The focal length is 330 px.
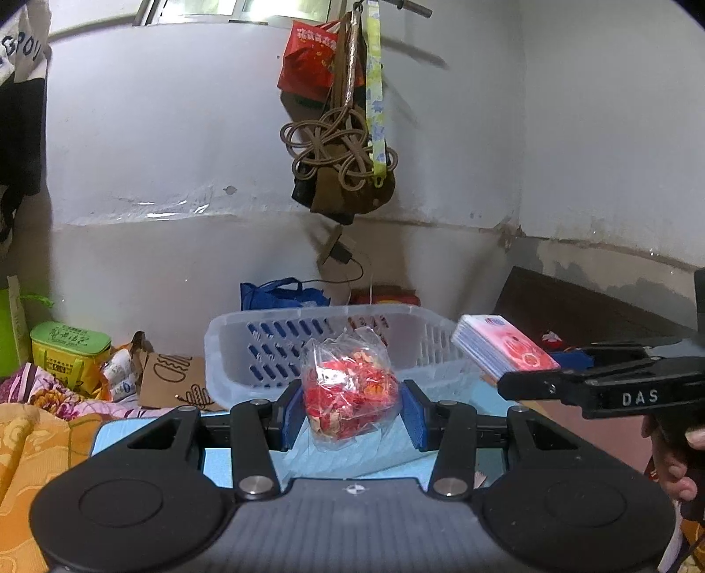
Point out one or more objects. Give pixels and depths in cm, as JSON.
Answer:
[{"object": "translucent plastic basket", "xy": [247, 340], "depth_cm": 37.8}]

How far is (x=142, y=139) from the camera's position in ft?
2.408

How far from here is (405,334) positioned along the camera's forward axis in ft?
1.519

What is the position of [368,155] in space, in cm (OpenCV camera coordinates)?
(4.2, -39.2, 75.4)

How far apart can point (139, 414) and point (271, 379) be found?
58.9 cm

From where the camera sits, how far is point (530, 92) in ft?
3.657

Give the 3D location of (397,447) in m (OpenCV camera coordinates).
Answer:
(0.047, 0.136, 0.313)

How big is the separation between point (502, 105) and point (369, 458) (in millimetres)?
1498

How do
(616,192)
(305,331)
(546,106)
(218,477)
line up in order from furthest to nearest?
(546,106)
(616,192)
(305,331)
(218,477)

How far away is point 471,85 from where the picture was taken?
1056mm

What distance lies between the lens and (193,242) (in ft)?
2.921

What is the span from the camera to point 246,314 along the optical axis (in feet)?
1.233

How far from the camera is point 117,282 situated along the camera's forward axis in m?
0.825

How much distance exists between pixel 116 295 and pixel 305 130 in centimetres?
74.7

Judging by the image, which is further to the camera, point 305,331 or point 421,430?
point 305,331

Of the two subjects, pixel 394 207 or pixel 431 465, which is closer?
pixel 431 465

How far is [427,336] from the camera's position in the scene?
1.432 feet

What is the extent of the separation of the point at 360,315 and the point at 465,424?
0.354m
